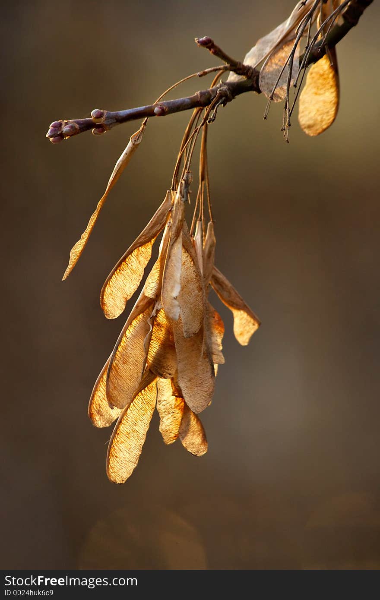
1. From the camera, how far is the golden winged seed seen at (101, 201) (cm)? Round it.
About 16 cm.
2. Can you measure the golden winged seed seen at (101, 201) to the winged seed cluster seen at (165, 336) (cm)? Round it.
About 3 cm.
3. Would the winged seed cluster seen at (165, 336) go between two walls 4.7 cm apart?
Yes.
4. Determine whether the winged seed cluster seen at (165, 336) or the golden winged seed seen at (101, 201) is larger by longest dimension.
The winged seed cluster.
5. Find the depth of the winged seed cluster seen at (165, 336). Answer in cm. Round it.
About 16 cm.
